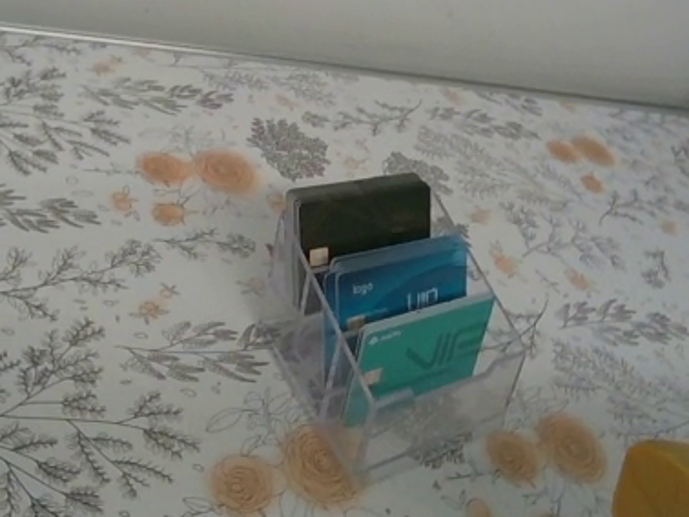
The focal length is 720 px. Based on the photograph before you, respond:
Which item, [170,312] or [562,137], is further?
[562,137]

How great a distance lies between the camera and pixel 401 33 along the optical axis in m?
0.66

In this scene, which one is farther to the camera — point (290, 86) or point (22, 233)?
point (290, 86)

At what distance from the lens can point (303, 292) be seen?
0.34m

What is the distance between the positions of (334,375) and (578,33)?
0.55 meters

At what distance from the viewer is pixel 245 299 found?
38.3cm

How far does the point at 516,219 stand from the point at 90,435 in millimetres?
347

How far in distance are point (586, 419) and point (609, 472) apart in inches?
1.22

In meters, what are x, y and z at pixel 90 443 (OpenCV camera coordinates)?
(-0.108, 0.078, 0.297)

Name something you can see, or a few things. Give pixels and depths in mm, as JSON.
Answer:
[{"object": "small box", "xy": [396, 324], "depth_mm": 335}]

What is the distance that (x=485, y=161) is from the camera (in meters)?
0.57

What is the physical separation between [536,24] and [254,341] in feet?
1.62

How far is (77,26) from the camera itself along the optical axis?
1.757 ft

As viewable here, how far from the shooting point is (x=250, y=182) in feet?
1.47

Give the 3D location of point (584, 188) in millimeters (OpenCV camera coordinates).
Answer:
(191, -57, 603)

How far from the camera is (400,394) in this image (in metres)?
0.32

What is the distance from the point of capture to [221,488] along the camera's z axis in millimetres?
309

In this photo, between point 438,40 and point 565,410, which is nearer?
point 565,410
